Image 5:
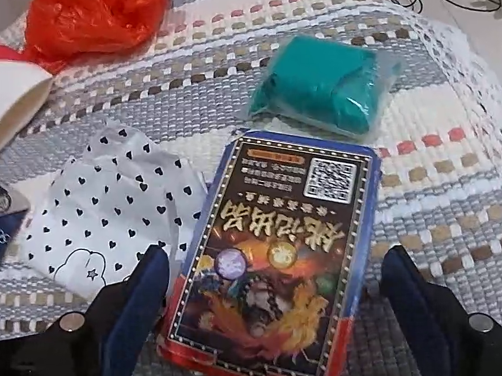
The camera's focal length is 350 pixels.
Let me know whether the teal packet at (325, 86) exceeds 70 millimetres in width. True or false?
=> false
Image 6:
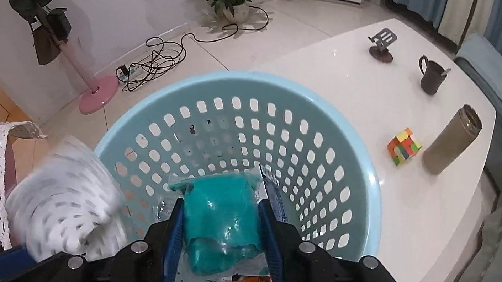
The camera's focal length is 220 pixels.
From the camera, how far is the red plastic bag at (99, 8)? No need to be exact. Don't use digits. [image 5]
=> one hundred seventy-six millimetres
